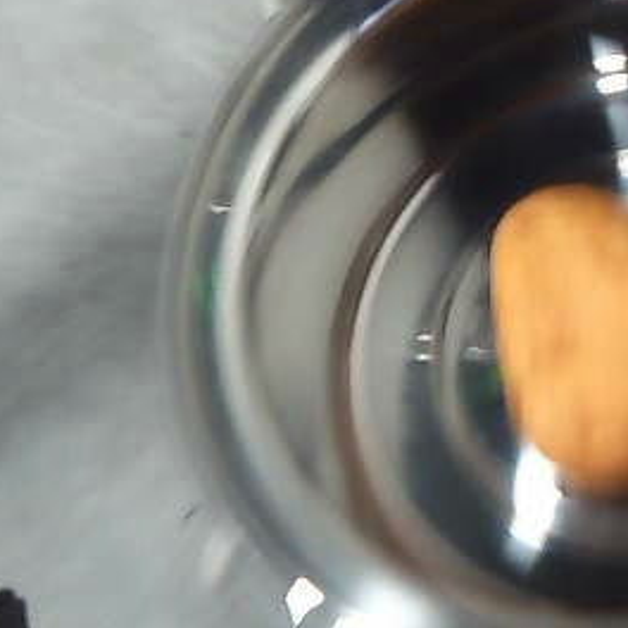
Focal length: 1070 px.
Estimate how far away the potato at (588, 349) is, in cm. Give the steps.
True span ≈ 9.5 cm
Endpoints: (558, 185), (616, 496)
Span in the image = √((616 - 558)² + (496 - 185)²) = 316 px
Distance = focal length × true span / span in the image = 1070 × 9.5 / 316 = 32.2 cm
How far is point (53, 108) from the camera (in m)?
0.527
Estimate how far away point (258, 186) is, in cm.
31.7
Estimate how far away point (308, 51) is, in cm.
31.8
